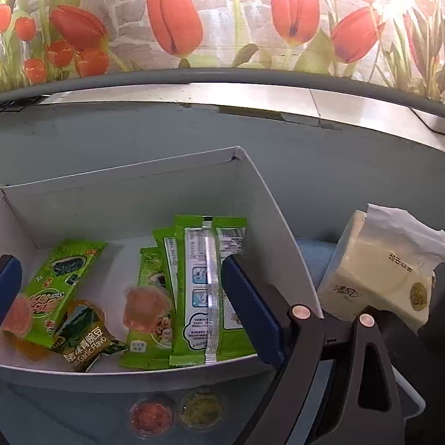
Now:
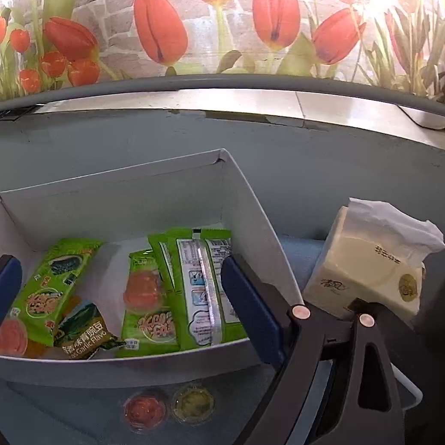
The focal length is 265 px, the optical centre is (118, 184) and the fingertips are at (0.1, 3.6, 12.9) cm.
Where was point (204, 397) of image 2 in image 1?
[212, 404]
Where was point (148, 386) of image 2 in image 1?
[154, 391]
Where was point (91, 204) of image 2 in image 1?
[98, 201]
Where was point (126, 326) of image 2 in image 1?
[132, 327]
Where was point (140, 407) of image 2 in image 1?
[147, 413]
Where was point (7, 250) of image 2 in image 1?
[9, 248]
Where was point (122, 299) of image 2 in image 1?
[125, 300]
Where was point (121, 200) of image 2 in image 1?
[129, 198]
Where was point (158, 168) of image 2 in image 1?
[169, 165]
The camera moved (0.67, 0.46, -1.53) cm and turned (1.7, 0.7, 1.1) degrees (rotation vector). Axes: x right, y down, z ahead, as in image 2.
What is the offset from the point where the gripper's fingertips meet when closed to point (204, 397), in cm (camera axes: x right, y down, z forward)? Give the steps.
Same point in image 1: (212, 404)
Lens distortion: too large to triangulate
Depth ≈ 16.5 cm
Right of the camera ≈ 7.4 cm
Down from the camera ≈ 18.5 cm
Offset = (right, down, depth) − fingertips = (7.4, 18.5, 16.5) − (0.1, 3.6, 12.9) = (7.3, 14.9, 3.6) cm
Between the fingers? no
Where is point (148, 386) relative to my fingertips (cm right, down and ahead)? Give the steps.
Same point in image 1: (154, 391)
Lens distortion: too large to triangulate
Depth ≈ 20.0 cm
Right of the camera ≈ 2.9 cm
Down from the camera ≈ 19.5 cm
Offset = (right, down, depth) − fingertips = (2.9, 19.5, 20.0) − (0.1, 3.6, 12.9) = (2.8, 15.9, 7.1) cm
Between the fingers? no
